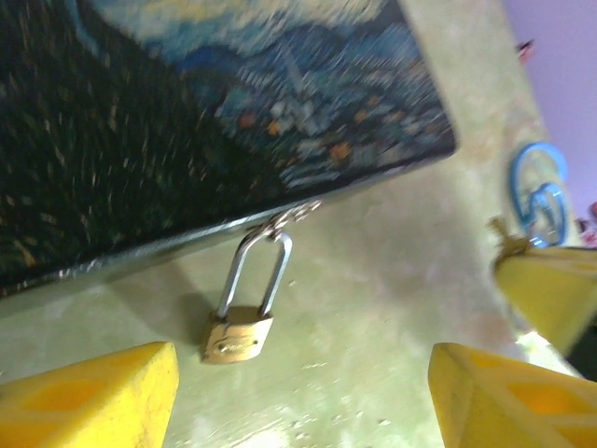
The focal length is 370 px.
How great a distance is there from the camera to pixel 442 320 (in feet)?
0.954

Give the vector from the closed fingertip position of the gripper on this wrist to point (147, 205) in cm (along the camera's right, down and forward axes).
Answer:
(-4.1, -3.4, 0.1)

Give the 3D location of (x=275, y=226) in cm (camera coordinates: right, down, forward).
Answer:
(-0.9, 0.1, 14.7)

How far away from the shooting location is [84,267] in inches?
3.31

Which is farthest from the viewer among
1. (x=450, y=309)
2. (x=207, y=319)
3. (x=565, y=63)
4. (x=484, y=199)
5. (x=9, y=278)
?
(x=565, y=63)

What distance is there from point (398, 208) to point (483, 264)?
0.400ft

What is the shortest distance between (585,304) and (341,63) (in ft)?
0.441

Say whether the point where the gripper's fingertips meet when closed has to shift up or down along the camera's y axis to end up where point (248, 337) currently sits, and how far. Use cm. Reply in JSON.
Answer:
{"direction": "down", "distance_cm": 2.3}

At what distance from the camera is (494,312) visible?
0.339 metres

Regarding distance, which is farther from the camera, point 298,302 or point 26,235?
point 298,302

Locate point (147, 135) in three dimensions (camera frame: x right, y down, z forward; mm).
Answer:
(-42, -24, 101)

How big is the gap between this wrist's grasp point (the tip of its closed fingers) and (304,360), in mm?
124

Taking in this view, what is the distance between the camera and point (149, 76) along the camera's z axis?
106 millimetres

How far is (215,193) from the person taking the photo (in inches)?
4.26

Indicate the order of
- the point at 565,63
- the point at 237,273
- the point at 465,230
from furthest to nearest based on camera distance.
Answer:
the point at 565,63
the point at 465,230
the point at 237,273

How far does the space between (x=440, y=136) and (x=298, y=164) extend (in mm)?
99

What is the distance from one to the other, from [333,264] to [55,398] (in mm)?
185

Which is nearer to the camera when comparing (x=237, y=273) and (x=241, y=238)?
(x=237, y=273)

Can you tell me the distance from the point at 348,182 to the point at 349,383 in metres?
0.140

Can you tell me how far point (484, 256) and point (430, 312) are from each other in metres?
0.110

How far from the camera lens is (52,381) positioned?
70 mm

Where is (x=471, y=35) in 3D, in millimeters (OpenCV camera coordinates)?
(229, -250, 480)

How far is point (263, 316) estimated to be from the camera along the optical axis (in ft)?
0.572

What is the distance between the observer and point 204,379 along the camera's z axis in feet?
0.575

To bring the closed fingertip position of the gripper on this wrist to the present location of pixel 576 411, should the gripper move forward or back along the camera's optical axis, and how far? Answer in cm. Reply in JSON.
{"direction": "back", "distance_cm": 3.1}

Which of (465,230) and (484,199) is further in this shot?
(484,199)

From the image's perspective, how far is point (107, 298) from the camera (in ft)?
0.526
